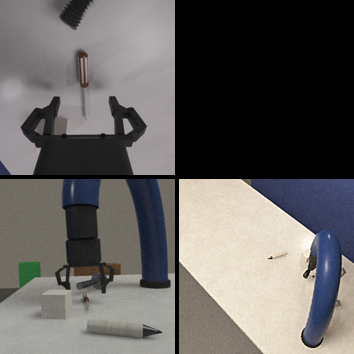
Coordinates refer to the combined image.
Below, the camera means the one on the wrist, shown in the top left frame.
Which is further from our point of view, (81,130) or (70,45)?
(81,130)

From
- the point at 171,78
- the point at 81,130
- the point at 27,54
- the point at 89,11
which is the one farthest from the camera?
the point at 81,130

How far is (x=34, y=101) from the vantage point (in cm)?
19.7

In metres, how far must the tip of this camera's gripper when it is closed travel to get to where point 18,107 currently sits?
0.112

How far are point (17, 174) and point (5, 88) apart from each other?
0.921 feet

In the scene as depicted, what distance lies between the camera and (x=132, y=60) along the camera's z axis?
0.167 m

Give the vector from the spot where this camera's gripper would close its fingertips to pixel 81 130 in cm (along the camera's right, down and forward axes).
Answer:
(-0.7, 6.8, 7.2)

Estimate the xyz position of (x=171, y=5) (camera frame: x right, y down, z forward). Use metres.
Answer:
(0.090, -0.087, 0.134)

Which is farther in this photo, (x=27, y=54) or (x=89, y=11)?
(x=27, y=54)

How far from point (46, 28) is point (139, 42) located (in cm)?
11.2

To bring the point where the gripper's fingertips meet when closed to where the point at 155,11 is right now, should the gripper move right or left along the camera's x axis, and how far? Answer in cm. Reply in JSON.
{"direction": "right", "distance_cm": 7.8}

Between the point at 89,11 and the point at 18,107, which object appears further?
the point at 18,107

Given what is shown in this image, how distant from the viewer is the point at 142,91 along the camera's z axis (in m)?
0.196

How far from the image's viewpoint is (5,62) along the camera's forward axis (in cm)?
15.9

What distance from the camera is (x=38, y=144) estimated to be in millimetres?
117

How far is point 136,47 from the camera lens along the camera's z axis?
15.7 centimetres

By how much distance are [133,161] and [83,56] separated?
30.9 cm

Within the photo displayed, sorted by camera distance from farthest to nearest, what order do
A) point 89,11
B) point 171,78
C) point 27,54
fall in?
point 171,78
point 27,54
point 89,11

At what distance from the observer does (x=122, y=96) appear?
201 millimetres

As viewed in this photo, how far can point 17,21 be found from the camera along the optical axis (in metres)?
0.135

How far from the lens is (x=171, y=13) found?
0.138m

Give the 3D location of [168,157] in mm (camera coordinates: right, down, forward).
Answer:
(208, 180, 322)

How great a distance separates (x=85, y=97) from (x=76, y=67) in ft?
0.152

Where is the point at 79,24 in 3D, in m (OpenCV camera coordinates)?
(-0.009, -0.070, 0.139)

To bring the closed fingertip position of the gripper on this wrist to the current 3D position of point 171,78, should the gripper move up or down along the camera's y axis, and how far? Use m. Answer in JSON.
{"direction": "up", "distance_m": 0.029}

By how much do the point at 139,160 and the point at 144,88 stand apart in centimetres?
23.2
